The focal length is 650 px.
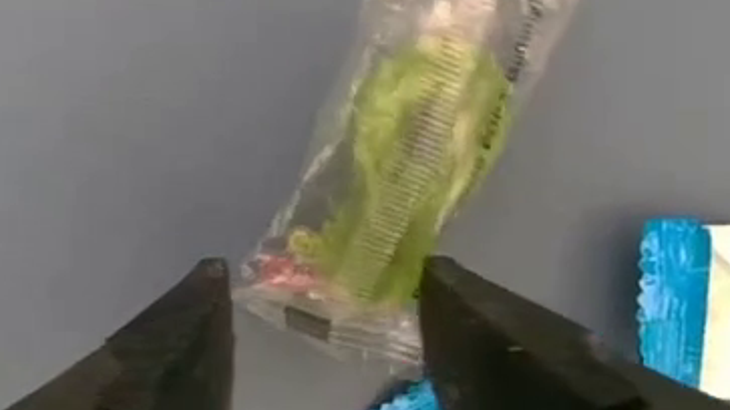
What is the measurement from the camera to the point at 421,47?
0.360 feet

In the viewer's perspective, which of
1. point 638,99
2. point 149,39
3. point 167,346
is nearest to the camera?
point 167,346

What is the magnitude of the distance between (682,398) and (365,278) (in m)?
0.06

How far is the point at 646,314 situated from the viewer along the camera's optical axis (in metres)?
0.12

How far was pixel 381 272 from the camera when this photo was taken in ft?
0.37

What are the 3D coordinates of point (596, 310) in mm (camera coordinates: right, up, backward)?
(42, -20, -130)

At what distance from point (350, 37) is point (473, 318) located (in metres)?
0.05

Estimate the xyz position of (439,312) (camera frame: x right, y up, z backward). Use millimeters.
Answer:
(10, -15, -95)

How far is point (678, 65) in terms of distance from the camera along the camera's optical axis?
12.3 centimetres

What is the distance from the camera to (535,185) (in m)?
0.12

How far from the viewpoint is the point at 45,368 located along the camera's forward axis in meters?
0.11

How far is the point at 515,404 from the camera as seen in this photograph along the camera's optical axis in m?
0.07

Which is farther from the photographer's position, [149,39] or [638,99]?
[638,99]

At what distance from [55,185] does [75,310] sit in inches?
0.86

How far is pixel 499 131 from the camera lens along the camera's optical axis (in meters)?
0.12

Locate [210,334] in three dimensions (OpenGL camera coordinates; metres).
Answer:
(-0.020, -0.017, -0.082)

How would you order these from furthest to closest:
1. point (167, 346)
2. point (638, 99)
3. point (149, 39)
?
point (638, 99), point (149, 39), point (167, 346)

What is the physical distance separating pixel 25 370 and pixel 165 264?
1.22 inches

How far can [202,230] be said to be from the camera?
0.11m

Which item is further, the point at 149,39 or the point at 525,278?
the point at 525,278

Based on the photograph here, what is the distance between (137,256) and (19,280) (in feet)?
0.07

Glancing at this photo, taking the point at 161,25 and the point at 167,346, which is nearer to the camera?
the point at 167,346
